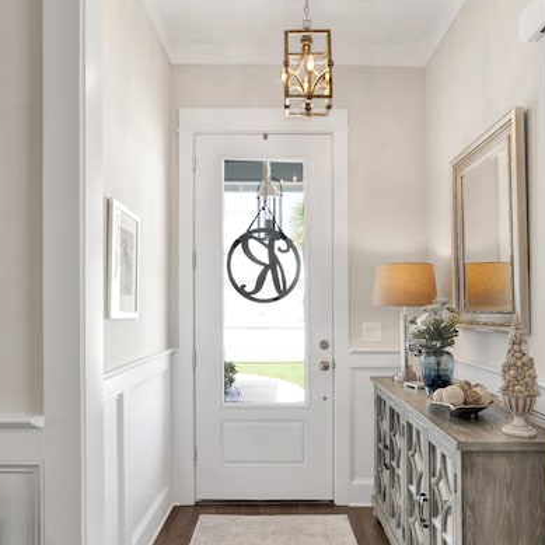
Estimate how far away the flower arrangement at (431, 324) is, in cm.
254.9
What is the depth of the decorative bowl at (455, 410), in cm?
203.7
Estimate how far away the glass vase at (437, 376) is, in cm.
253.5
